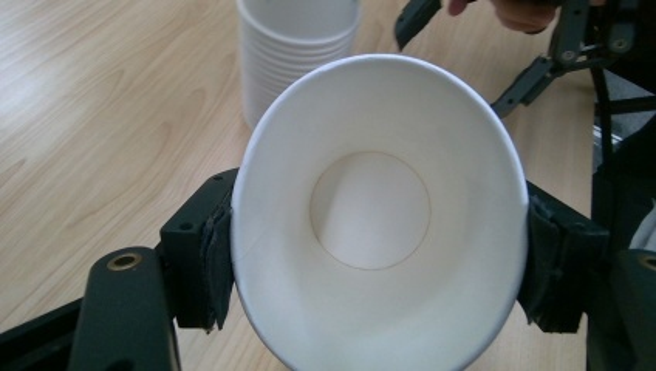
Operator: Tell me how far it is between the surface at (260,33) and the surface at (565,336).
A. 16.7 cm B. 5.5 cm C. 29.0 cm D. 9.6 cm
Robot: C
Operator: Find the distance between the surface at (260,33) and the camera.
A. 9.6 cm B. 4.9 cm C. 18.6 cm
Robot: C
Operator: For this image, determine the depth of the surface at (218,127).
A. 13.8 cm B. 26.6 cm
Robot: B
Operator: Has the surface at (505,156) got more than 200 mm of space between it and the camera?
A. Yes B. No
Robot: B
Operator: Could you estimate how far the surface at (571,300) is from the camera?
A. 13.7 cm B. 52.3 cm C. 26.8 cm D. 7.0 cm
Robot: D
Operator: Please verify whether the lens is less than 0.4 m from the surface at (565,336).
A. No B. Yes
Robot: B
